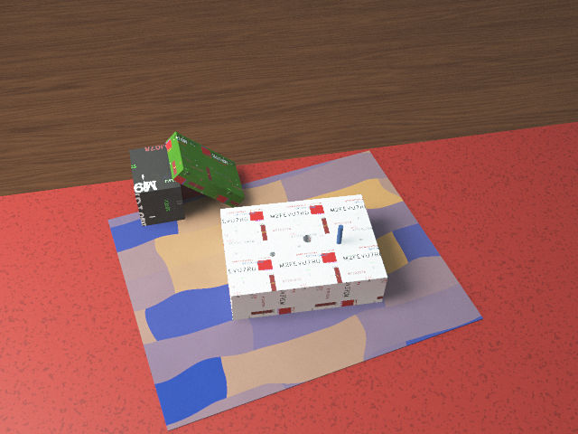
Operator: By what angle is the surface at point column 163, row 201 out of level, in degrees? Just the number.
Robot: 90
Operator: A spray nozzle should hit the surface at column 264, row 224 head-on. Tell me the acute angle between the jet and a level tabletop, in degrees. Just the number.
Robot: 90
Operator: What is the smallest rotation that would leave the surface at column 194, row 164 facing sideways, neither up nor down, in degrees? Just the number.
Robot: 47
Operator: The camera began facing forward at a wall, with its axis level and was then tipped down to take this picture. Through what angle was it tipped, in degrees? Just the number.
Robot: 49
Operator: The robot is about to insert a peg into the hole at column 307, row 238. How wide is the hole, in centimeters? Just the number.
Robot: 1
